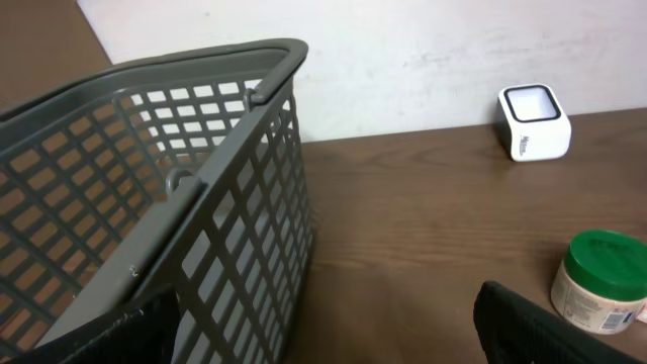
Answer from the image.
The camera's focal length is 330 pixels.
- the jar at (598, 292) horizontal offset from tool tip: 9.6 inches to the right
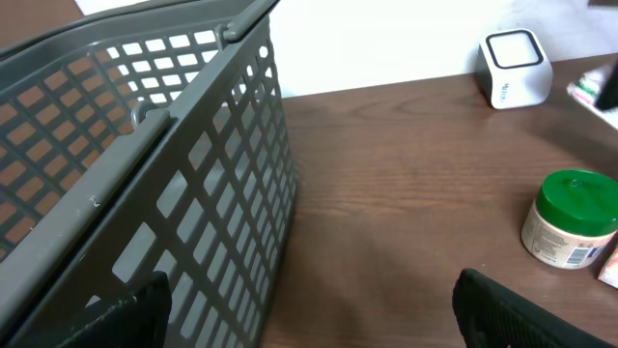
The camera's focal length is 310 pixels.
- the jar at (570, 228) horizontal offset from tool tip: 9.4 inches to the right
